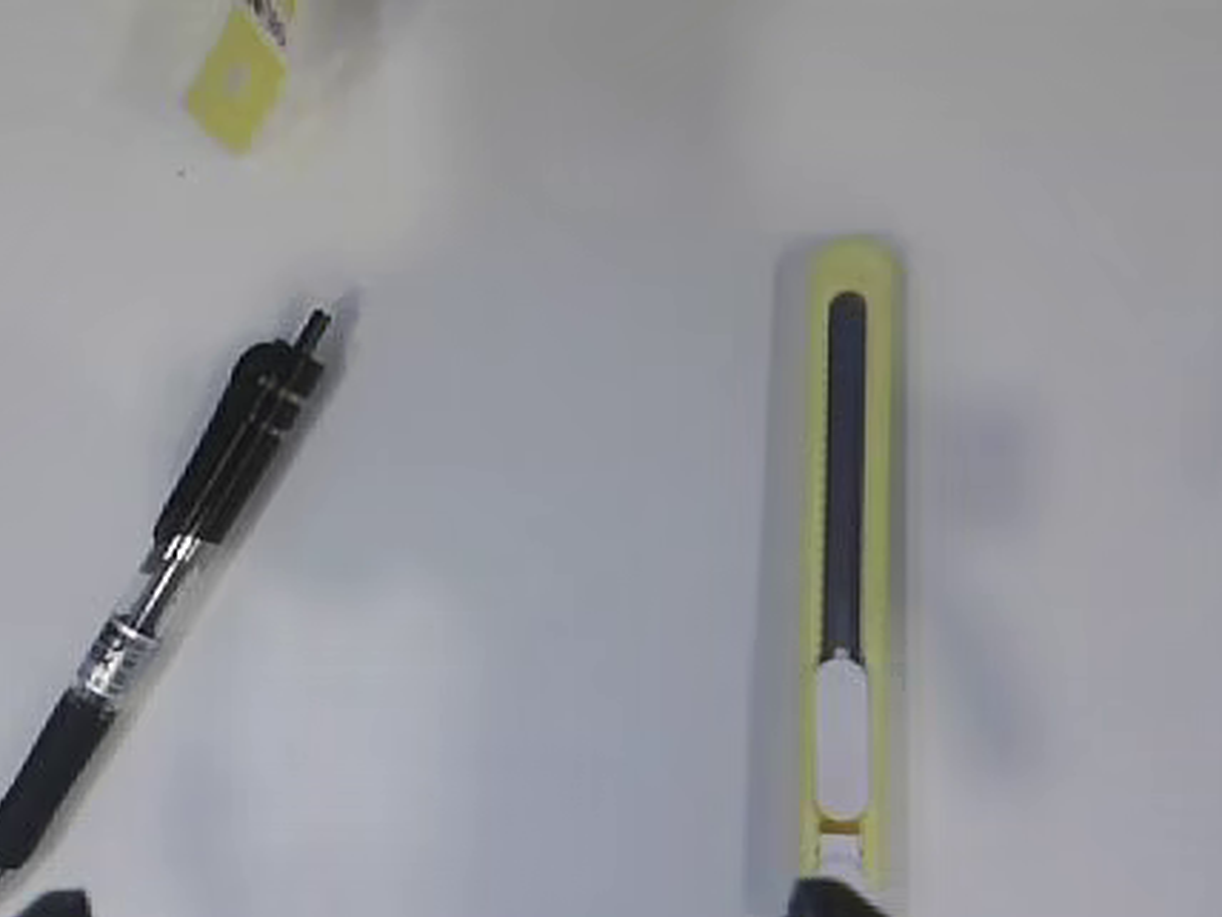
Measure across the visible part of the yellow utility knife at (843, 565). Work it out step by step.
Physical size: about 1.5 cm
Endpoints: (802, 565), (888, 567)
Apparent size = sqrt((888 - 802)^2 + (567 - 565)^2) = 86 px
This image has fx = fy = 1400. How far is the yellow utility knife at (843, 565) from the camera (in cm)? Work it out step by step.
Distance = focal length * physical size / apparent size = 1400 * 1.5 / 86 = 24.4 cm
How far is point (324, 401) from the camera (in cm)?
28.3
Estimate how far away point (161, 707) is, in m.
0.29
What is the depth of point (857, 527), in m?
0.25
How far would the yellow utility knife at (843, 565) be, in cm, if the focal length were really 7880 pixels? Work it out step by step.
Distance = focal length * physical size / apparent size = 7880 * 1.5 / 86 = 137.4 cm
